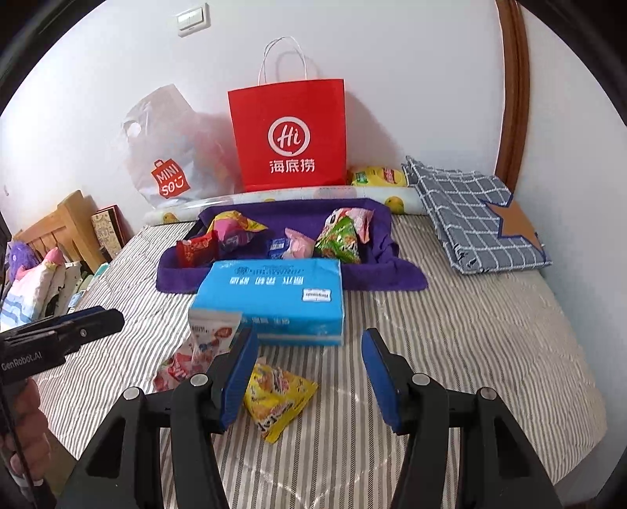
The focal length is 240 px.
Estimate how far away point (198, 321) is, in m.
0.153
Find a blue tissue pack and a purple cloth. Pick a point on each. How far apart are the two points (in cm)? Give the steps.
Blue tissue pack: pixel (292, 301), depth ≈ 22.5 cm
Purple cloth: pixel (382, 269), depth ≈ 28.9 cm
Offset across the image ≈ 10.9 cm
Depth offset = 28.9 − 22.5 = 6.4 cm
Straight-line distance = √(offset across the image² + depth offset²) = √(10.9² + 6.4²) = 12.6 cm
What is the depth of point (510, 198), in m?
0.394
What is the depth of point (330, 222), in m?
0.377
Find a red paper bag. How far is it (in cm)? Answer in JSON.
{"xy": [290, 126], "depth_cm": 40.8}
